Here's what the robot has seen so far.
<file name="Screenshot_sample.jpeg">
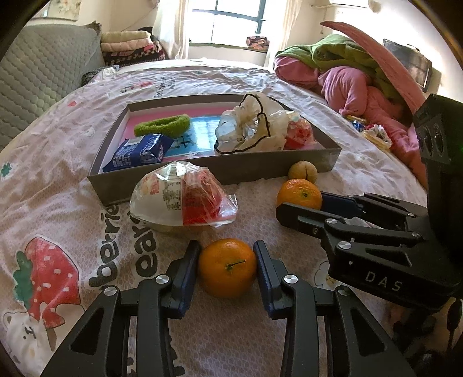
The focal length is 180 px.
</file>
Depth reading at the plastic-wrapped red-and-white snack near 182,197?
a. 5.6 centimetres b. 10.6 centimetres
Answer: b
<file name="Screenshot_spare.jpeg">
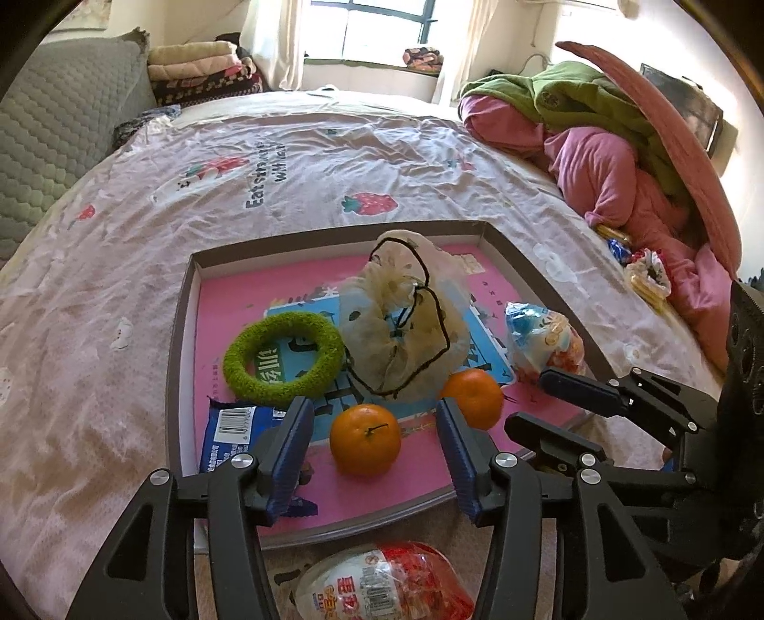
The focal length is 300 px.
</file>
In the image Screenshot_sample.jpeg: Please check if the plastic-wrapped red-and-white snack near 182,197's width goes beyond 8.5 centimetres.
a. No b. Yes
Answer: a
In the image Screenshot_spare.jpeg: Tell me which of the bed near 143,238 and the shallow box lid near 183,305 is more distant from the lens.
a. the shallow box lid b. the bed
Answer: b
